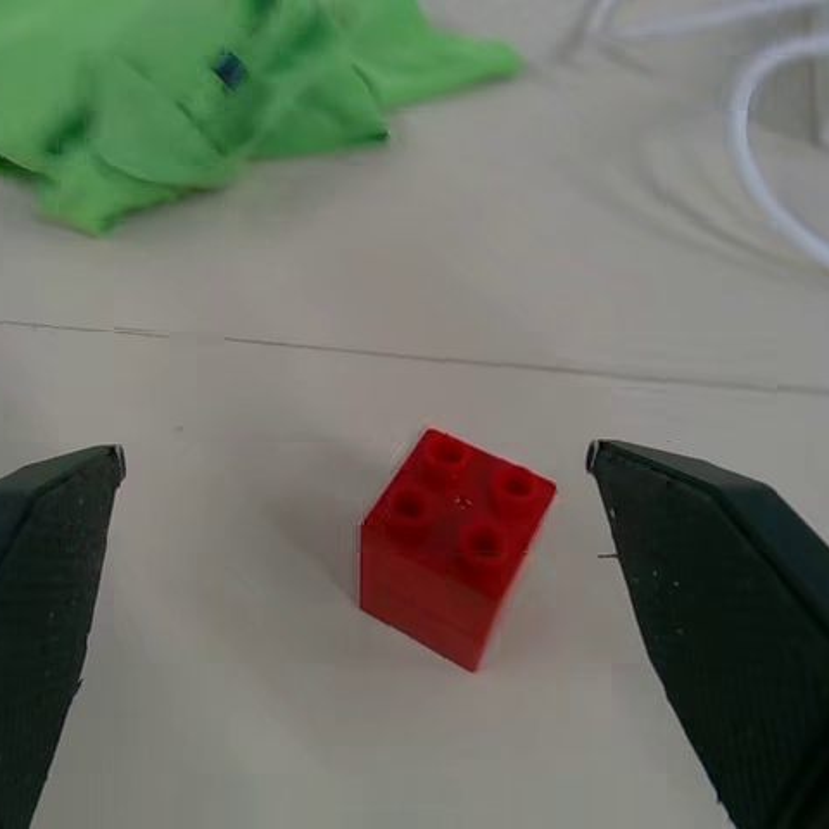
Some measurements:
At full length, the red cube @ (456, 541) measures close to five centimetres.
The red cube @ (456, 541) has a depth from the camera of fourteen centimetres.
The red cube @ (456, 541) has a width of three centimetres.
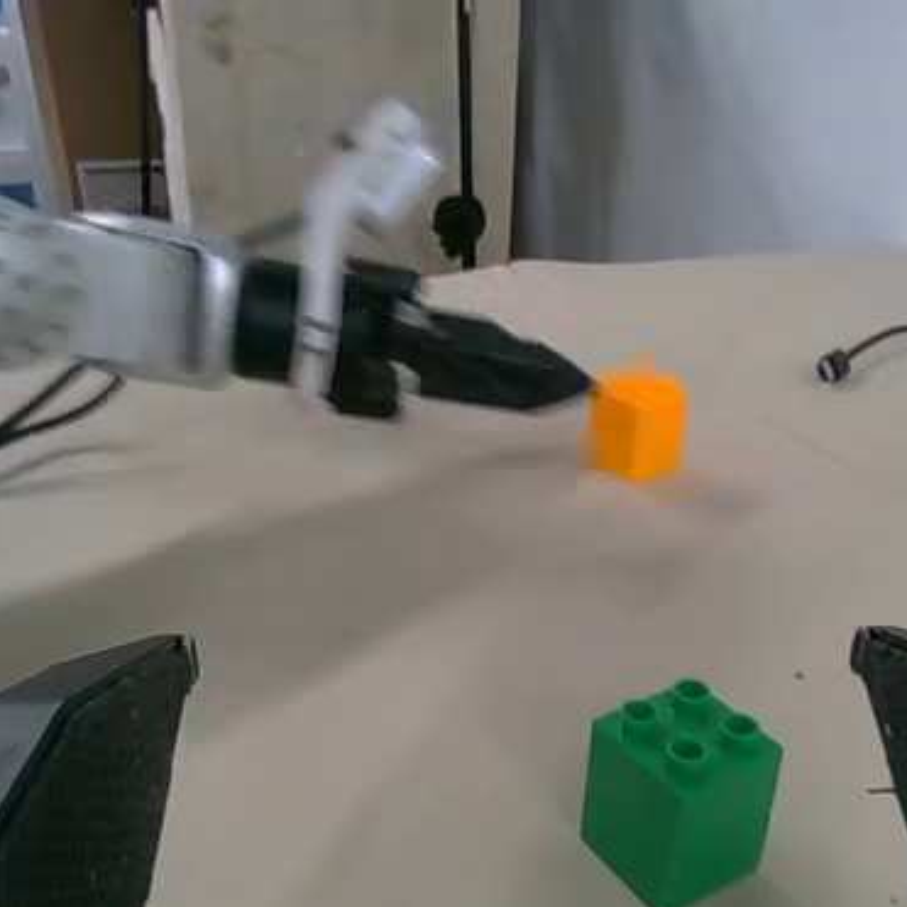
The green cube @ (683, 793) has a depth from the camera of twenty centimetres.
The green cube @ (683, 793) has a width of five centimetres.
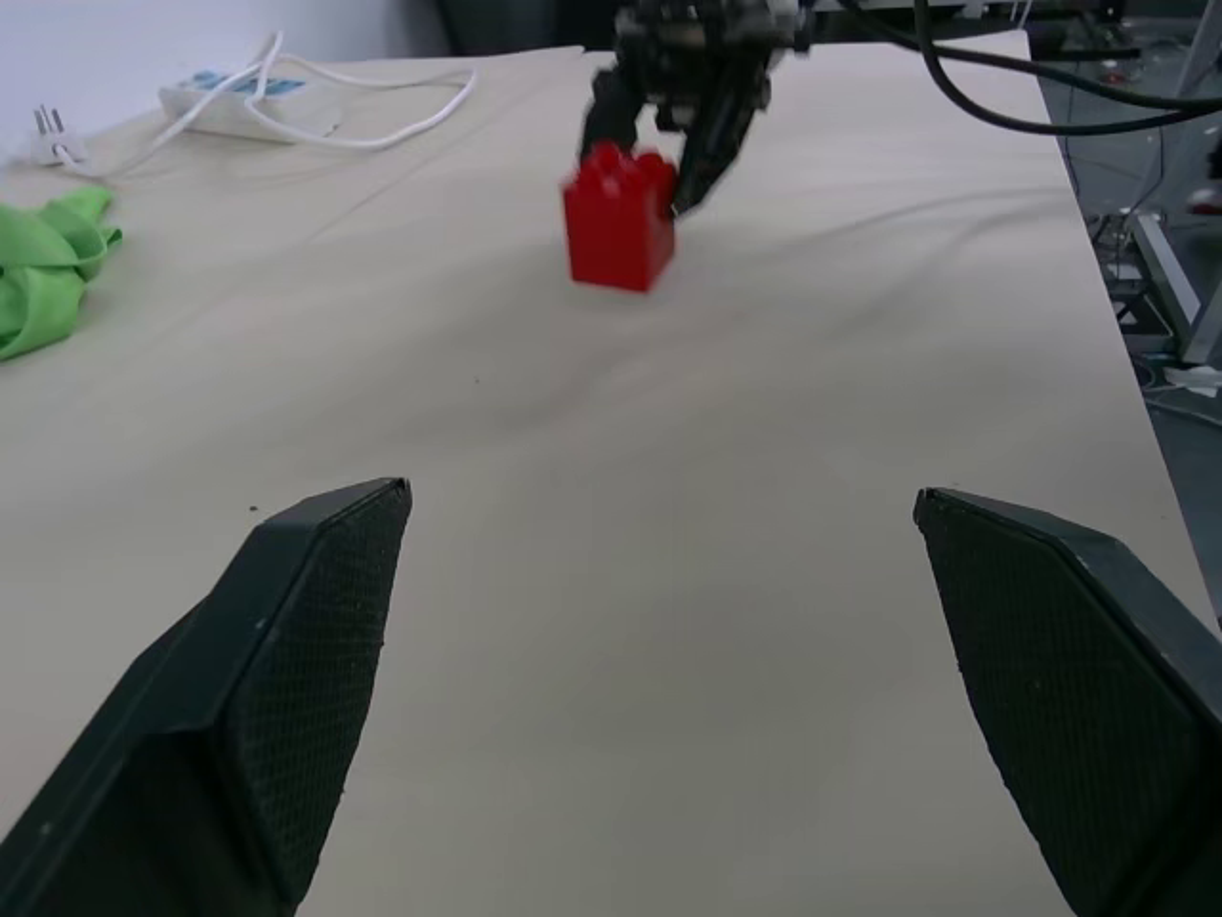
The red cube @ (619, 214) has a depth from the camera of thirty-three centimetres.
